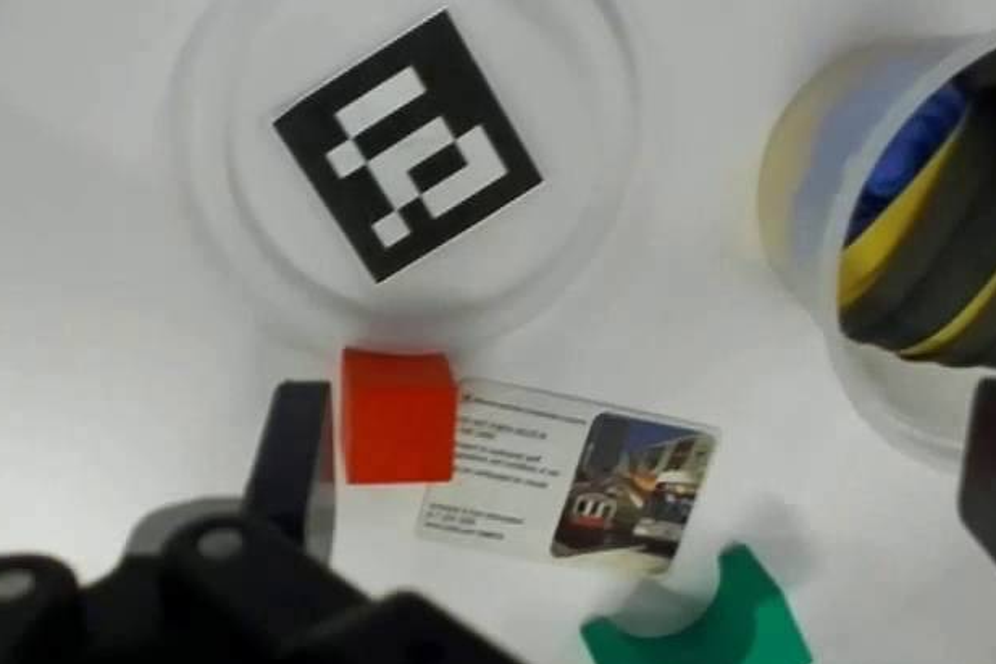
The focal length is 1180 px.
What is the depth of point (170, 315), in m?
0.332
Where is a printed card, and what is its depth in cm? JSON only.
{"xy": [506, 467], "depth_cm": 35.9}
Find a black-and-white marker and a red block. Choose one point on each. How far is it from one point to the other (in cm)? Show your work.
Black-and-white marker: pixel (405, 144), depth: about 32.4 cm
Red block: pixel (399, 419), depth: about 31.7 cm
Gap across the image: about 7.4 cm
Depth gap = 32.4 - 31.7 = 0.7 cm
Distance = sqrt(gap across the image^2 + depth gap^2) = sqrt(7.4^2 + 0.7^2) = 7.4 cm
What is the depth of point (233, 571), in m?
0.110
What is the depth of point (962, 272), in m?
0.295
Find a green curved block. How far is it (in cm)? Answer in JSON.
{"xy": [720, 640], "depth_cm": 37.0}
